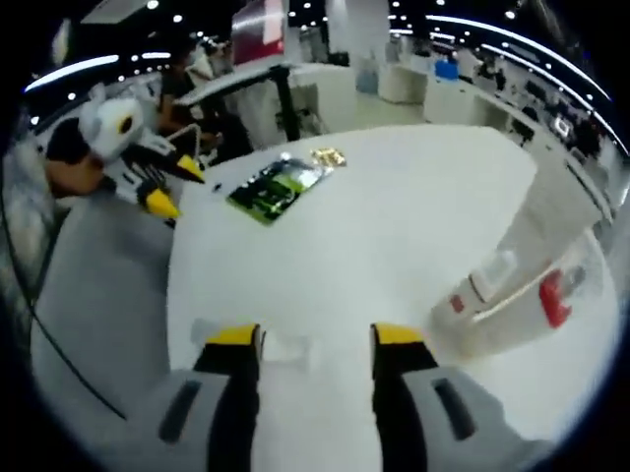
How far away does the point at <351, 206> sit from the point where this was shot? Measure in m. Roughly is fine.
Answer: Around 0.29 m.
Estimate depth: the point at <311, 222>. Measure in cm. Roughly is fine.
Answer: Somewhere near 28 cm.
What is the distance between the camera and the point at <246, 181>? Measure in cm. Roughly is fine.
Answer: About 35 cm from the camera.
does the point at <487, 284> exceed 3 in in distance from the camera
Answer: yes
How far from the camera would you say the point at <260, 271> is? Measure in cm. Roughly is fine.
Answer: I'd say 23 cm.
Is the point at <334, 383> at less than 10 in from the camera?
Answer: yes
